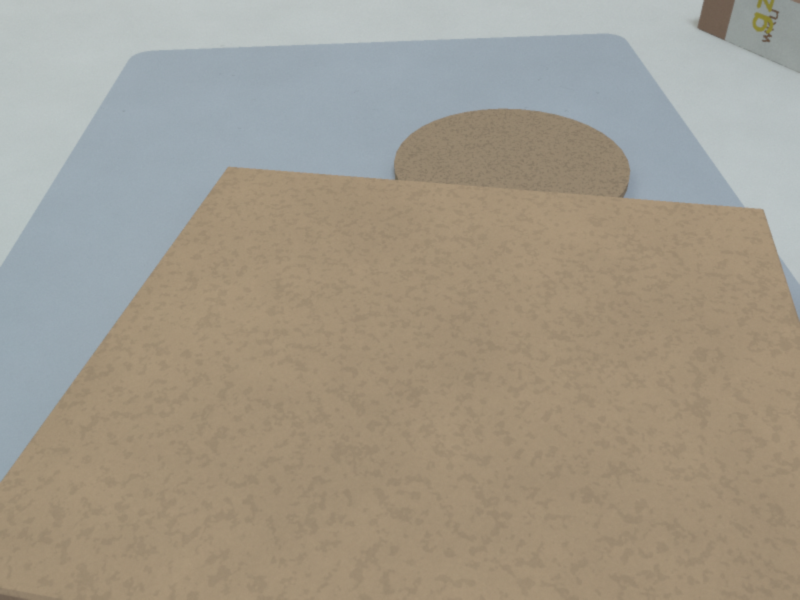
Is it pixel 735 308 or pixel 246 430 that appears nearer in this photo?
pixel 246 430

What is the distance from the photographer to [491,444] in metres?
0.16

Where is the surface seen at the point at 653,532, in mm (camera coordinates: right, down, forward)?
(48, 44, 140)

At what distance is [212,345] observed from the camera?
0.18 meters

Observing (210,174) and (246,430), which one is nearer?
(246,430)

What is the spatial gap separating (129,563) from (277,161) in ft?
0.62

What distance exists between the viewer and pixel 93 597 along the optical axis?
0.13 metres

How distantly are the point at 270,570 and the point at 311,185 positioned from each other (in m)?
0.13

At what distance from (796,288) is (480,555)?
14.8 cm

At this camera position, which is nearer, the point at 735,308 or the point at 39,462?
the point at 39,462

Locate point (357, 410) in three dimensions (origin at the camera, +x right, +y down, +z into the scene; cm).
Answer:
(-0.9, 2.5, 16.5)

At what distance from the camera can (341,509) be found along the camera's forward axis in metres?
0.15

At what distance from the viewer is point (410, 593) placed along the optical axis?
13.2 cm

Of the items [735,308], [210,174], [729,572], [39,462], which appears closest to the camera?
[729,572]

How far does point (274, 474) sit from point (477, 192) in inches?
4.64

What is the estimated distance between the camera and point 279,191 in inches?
9.32

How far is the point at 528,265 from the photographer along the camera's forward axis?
0.20 meters

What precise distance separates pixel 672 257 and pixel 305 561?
0.13 metres

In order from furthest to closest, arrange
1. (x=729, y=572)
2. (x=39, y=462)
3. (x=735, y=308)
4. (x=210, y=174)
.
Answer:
(x=210, y=174)
(x=735, y=308)
(x=39, y=462)
(x=729, y=572)

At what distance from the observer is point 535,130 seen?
0.30 metres

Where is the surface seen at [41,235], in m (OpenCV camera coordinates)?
(-0.125, -0.023, 0.259)

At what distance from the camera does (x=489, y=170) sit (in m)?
0.28

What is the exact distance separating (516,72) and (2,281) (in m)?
0.24
